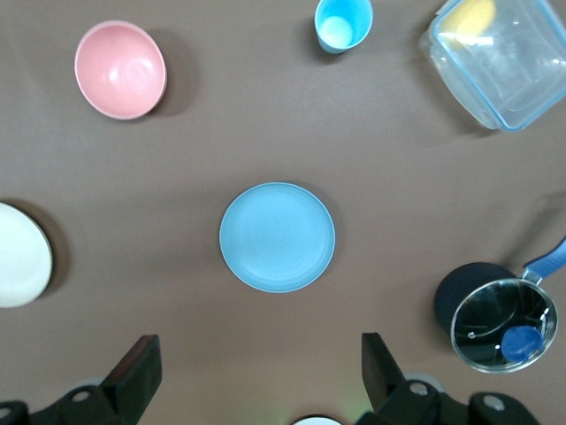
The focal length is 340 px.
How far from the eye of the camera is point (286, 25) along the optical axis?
0.534m

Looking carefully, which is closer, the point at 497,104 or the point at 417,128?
the point at 497,104

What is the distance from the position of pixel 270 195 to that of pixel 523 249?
463mm

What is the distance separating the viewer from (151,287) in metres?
0.645

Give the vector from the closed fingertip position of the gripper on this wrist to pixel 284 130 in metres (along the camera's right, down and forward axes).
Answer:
(0.009, -0.199, 0.409)

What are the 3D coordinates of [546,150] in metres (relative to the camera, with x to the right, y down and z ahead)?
(0.438, -0.107, 0.567)

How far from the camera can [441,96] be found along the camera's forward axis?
552mm

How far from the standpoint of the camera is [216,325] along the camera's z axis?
2.166 ft

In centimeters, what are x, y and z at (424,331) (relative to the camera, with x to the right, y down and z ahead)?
(26.6, 22.5, 65.2)

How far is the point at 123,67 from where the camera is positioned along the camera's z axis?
545 mm

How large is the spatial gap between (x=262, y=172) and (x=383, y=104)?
9.03 inches

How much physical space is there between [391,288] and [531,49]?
43.4 centimetres

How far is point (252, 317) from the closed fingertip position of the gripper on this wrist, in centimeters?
51.2

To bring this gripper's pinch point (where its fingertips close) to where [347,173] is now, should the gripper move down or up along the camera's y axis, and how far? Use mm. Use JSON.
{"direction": "up", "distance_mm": 128}

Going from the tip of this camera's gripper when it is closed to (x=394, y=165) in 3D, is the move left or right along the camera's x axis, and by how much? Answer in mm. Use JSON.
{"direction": "right", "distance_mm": 197}

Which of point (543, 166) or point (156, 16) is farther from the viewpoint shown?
point (543, 166)

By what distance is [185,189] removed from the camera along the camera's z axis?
1.970 feet

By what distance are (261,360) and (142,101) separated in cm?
52.3

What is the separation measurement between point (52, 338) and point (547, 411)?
3.294 feet

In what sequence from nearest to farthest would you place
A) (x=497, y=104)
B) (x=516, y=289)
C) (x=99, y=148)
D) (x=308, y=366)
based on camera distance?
1. (x=497, y=104)
2. (x=516, y=289)
3. (x=99, y=148)
4. (x=308, y=366)

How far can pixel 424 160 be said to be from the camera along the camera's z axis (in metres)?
0.577

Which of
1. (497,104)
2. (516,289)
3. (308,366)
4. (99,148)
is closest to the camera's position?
(497,104)

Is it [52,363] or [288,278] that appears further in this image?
[52,363]

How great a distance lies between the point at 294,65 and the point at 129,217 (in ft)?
1.277

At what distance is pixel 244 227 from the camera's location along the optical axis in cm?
61.0

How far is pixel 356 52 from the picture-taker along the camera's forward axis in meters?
0.541

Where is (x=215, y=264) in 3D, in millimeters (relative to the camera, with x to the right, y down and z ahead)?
(-129, 93, 631)
